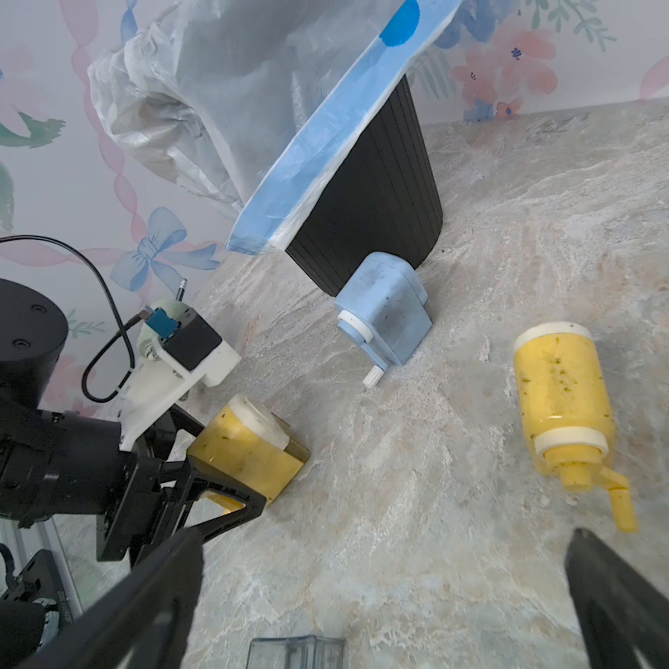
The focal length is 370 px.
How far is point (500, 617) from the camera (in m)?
0.23
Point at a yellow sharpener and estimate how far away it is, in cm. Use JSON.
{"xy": [248, 444], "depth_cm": 30.4}
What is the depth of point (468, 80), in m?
0.54
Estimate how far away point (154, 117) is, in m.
0.28
